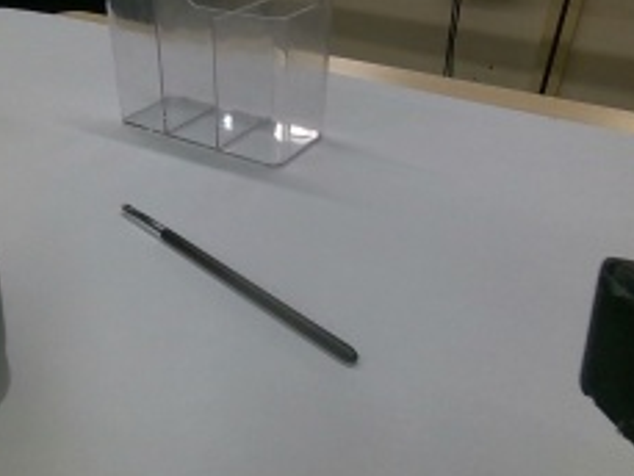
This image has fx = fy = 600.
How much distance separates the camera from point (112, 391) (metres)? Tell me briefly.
Along the camera's viewing axis, point (112, 391) is 0.203 m out.
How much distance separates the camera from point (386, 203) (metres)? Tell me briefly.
Along the camera's viewing axis, point (386, 203) is 0.320 m out.
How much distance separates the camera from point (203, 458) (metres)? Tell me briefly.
Along the camera's viewing axis, point (203, 458) is 0.185 m out.
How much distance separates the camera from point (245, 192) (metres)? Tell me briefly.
Along the camera's viewing axis, point (245, 192) is 0.322 m out.
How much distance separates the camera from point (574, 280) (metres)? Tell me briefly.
Along the camera's viewing axis, point (574, 280) is 0.273 m out.
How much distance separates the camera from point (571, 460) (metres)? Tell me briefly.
Along the camera's viewing axis, point (571, 460) is 0.195 m out.
